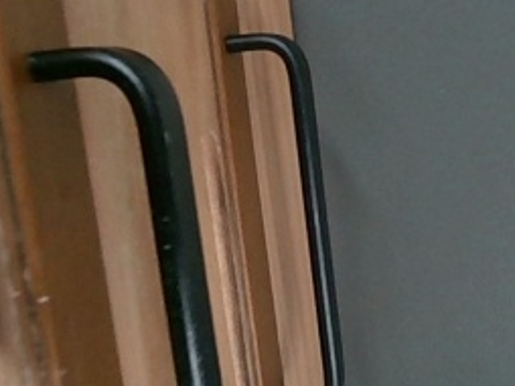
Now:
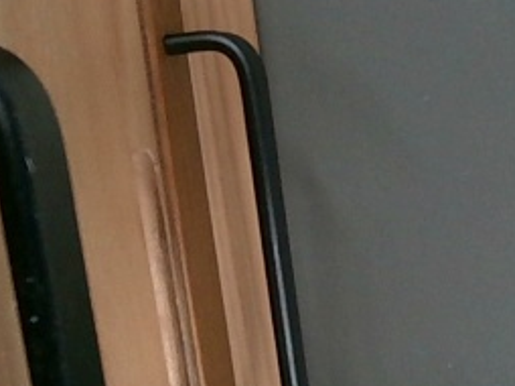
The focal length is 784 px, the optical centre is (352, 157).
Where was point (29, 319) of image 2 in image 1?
[163, 247]
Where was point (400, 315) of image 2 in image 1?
[415, 283]
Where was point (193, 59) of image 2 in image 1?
[246, 57]
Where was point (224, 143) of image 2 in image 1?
[268, 127]
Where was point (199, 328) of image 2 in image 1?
[250, 281]
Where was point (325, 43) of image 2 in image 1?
[353, 41]
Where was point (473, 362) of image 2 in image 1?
[480, 326]
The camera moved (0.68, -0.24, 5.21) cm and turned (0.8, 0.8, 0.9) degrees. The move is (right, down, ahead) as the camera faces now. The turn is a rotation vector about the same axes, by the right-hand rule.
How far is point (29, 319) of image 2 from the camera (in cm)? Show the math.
In image 1: (163, 247)
Lens distortion: small
With the camera's turn undone = (163, 247) rotated by (-0.8, -0.8, -0.9) degrees = (153, 262)
Disparity in x = 153 - 29 = 124 px
Pixels from centre = 153 - 352 = -199 px
Depth = (focal length · move right - pixels from centre · move ahead) / disparity = (784 · 0.68 - (-199) · 5.21) / 124 = (533.12 - (-1036.79)) / 124 = 1569.91 / 124 = 12.7 cm
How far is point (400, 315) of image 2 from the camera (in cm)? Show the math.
In image 1: (415, 283)
Lens distortion: small
With the camera's turn undone = (415, 283) rotated by (-0.8, -0.8, -0.9) degrees = (406, 293)
Disparity in y = 293 - 315 = -22 px
Pixels from centre = 293 - 157 = 136 px
Depth = (focal length · move down - pixels from centre · move ahead) / disparity = (784 · (-0.24) - 136 · 5.21) / (-22) = (-188.16 - 708.56) / (-22) = -896.72 / (-22) = 40.8 cm
